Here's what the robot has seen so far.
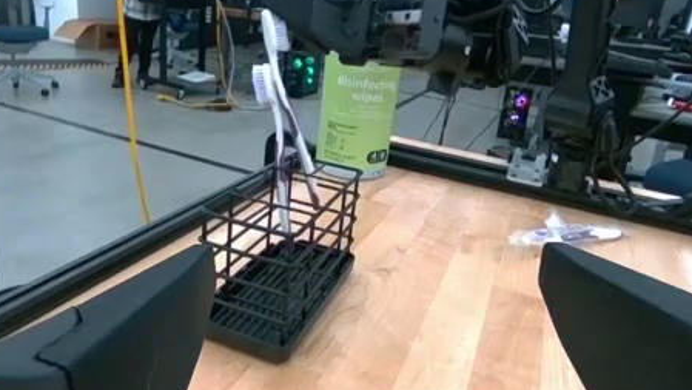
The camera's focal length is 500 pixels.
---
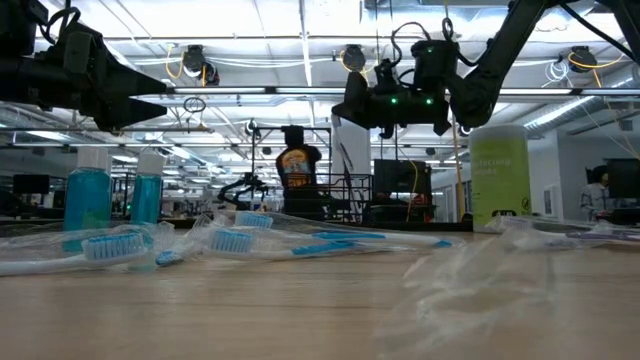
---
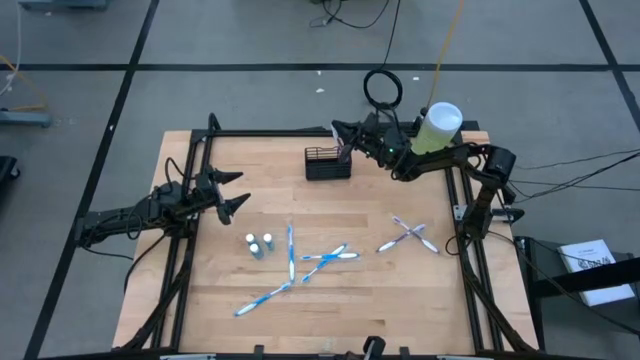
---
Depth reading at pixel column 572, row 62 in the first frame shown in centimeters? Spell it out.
sixty-four centimetres
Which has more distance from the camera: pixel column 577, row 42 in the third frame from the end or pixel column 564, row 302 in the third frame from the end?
pixel column 577, row 42 in the third frame from the end
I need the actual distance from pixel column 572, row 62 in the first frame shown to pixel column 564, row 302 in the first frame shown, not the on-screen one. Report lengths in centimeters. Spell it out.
sixty-two centimetres
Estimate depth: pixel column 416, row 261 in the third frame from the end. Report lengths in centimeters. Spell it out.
fifty-one centimetres
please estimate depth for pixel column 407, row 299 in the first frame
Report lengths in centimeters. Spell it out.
forty-five centimetres
